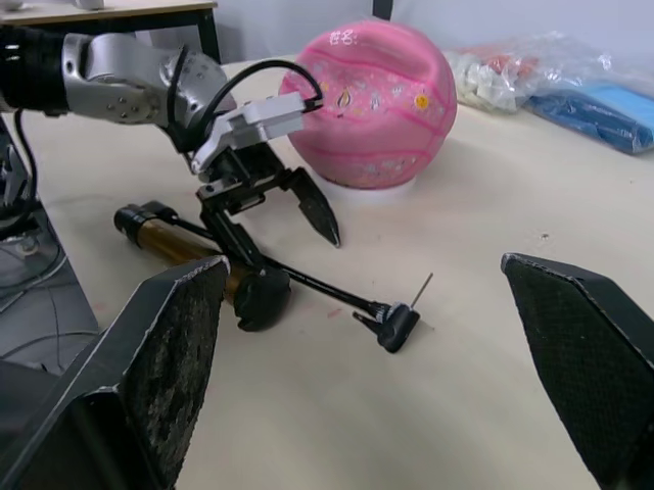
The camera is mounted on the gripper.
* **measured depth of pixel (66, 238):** 34.9 centimetres
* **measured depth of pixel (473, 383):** 22.9 centimetres
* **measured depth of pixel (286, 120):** 27.8 centimetres
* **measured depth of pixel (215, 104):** 30.4 centimetres
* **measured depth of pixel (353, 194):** 39.4 centimetres
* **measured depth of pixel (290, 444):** 20.1 centimetres
